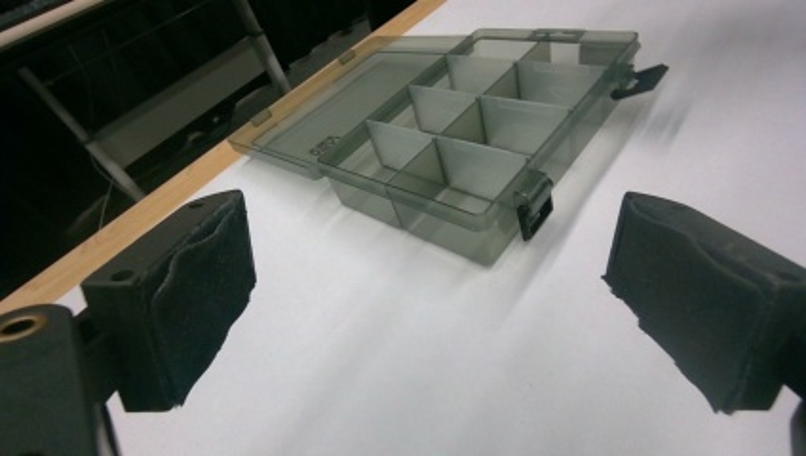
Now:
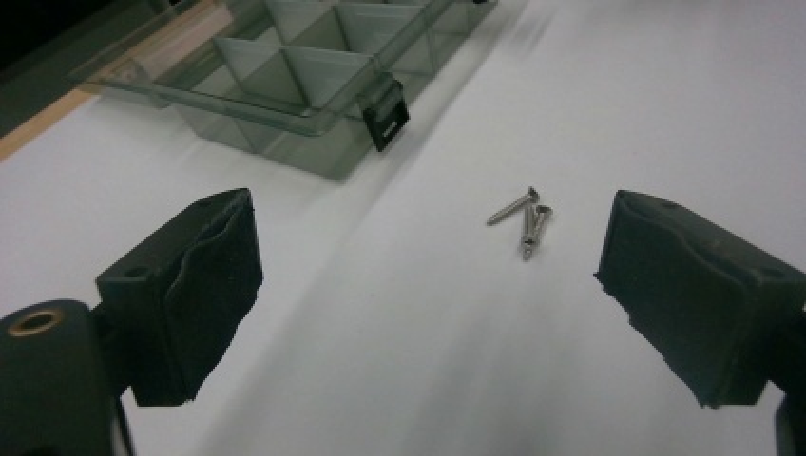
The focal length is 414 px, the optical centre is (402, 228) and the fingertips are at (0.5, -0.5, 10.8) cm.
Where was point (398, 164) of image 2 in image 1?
[543, 253]
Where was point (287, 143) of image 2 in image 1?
[429, 221]
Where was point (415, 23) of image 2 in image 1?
[564, 124]
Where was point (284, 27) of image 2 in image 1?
[421, 109]
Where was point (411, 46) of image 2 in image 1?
[560, 145]
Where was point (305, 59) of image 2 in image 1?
[454, 149]
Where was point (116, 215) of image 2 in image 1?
[275, 273]
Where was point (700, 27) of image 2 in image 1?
out of view
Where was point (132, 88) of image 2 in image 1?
[288, 159]
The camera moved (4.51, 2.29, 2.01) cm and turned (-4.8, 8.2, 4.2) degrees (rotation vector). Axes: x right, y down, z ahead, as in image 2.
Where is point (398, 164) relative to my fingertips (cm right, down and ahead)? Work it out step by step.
Same point in image 1: (543, 253)
Lens distortion: small
Without the rotation = (543, 253) rotated by (4.8, -8.2, -4.2) degrees = (480, 210)
Parallax in x = 480 − 398 = 82 px
Pixels from centre = 480 − 402 = 78 px
Depth = (focal length × move right − pixels from centre × move ahead) / parallax = (414 × 4.51 − 78 × 2.01) / 82 = (1867.14 − 156.78) / 82 = 1710.36 / 82 = 20.9 cm
Right of the camera = (x − centre x) × depth / focal length = (398 − 402) × 20.9 / 414 = -0.2 cm
Down from the camera = (y − centre y) × depth / focal length = (164 − 228) × 20.9 / 414 = -3.2 cm
Offset = (right, down, depth) − fingertips = (-0.2, -3.2, 20.9) − (0.5, -0.5, 10.8) = (-0.7, -2.7, 10.1) cm
Would closing now pinch that exact spot? no
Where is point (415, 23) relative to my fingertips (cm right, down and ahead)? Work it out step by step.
Same point in image 1: (564, 124)
Lens distortion: small
Without the rotation = (564, 124) rotated by (4.8, -8.2, -4.2) degrees = (493, 82)
Parallax in x = 493 − 415 = 78 px
Pixels from centre = 493 − 402 = 91 px
Depth = (focal length × move right − pixels from centre × move ahead) / parallax = (414 × 4.51 − 91 × 2.01) / 78 = (1867.14 − 182.91) / 78 = 1684.23 / 78 = 21.6 cm
Right of the camera = (x − centre x) × depth / focal length = (415 − 402) × 21.6 / 414 = 0.7 cm
Down from the camera = (y − centre y) × depth / focal length = (23 − 228) × 21.6 / 414 = -10.7 cm
Offset = (right, down, depth) − fingertips = (0.7, -10.7, 21.6) − (0.5, -0.5, 10.8) = (0.2, -10.2, 10.8) cm
Would closing now pinch that exact spot? no
